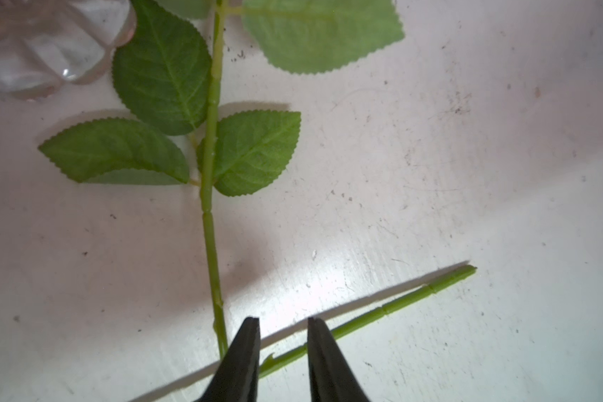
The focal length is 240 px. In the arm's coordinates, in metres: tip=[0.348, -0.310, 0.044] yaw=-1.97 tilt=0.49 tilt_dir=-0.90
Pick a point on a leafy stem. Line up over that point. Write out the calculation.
Leafy stem: at (209, 172)
Spot straight below the gripper: (268, 299)
Offset right in the image ~ -0.028 m
Offset up in the image ~ 0.061 m
Image right, in the arm's axes = (cos(yaw), sin(yaw)) = (cos(-1.97), sin(-1.97)) = (-0.389, -0.921)
Image up, in the arm's axes = (-sin(yaw), cos(yaw)) = (0.921, -0.389)
Move = offset right * image right + offset up * image up = -0.028 * (-0.389, -0.921) + 0.061 * (0.921, -0.389) = (0.067, 0.002) m
New position = tip + move = (0.348, -0.310) + (0.067, 0.002) = (0.415, -0.308) m
Distance to move = sqrt(0.067**2 + 0.002**2) = 0.067 m
Lined up to begin with (within 0.02 m)? 0.067 >= 0.02, so no
